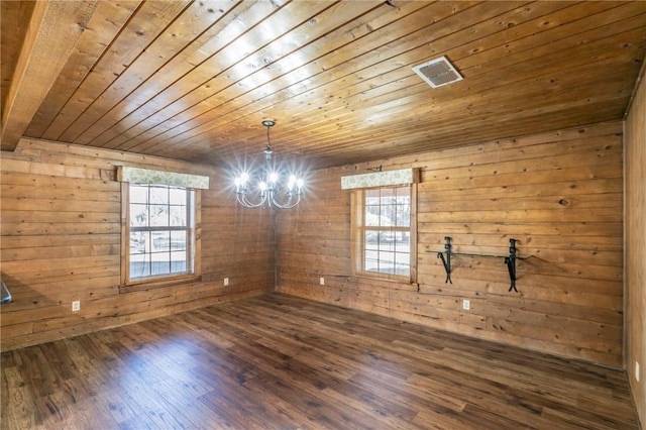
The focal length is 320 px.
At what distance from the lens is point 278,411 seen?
2332mm

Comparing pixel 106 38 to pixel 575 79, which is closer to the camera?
pixel 106 38

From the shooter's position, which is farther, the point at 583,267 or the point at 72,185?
the point at 72,185

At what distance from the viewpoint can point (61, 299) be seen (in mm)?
3793

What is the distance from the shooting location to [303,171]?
5.70 meters

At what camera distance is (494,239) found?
375cm

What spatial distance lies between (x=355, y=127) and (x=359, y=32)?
1643 millimetres

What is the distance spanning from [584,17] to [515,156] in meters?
2.34

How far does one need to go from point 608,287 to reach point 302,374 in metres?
3.06

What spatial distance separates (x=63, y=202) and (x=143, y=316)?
1.80 m

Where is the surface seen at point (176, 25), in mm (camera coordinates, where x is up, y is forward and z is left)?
(924, 1553, 717)

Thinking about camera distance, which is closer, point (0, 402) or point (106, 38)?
point (106, 38)

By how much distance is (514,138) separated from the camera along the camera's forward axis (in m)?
3.61

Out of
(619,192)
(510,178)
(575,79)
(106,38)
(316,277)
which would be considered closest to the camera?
(106,38)

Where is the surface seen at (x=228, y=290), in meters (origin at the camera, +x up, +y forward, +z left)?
(-1.30, 5.50, 1.63)

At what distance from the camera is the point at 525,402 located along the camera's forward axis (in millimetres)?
2465

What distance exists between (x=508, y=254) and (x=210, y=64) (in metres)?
3.57

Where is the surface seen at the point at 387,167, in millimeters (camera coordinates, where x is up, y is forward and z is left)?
(714, 4734, -954)

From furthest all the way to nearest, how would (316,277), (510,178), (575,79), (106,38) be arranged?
(316,277)
(510,178)
(575,79)
(106,38)

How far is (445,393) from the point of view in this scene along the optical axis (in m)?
2.58

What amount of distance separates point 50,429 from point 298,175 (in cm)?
447

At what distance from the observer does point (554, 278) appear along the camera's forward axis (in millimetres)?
3371

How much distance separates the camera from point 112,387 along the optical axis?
8.65ft
